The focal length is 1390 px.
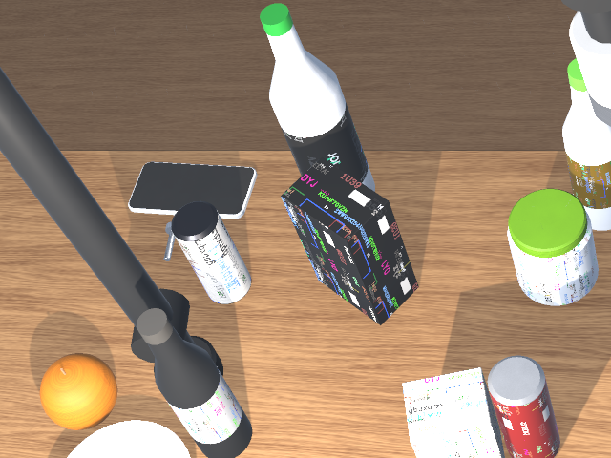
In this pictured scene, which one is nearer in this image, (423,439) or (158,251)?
(423,439)

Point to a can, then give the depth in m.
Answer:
(524,407), 1.268 m

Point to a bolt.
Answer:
(169, 242)

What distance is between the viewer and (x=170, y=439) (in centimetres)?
144.9

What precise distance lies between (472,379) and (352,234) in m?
0.19

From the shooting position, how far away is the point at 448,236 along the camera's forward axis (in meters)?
1.55

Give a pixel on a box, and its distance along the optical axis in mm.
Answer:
[351, 239], 1388 mm

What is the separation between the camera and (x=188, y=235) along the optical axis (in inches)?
58.13

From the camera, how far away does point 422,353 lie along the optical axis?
1.48m

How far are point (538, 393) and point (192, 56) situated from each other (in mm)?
1687

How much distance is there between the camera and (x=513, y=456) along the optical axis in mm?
1365

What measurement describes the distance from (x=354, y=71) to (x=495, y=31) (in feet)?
0.92

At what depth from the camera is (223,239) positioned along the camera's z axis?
1502 millimetres

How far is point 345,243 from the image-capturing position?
1.39 m

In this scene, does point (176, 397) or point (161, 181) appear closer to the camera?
point (176, 397)

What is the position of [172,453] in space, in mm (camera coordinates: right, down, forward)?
(-139, 235, 1456)

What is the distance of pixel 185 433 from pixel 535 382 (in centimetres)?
41.3

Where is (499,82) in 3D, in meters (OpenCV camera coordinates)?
(0.359, -0.271, 2.566)

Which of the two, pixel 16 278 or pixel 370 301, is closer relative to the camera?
pixel 370 301

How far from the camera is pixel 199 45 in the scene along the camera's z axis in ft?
9.29
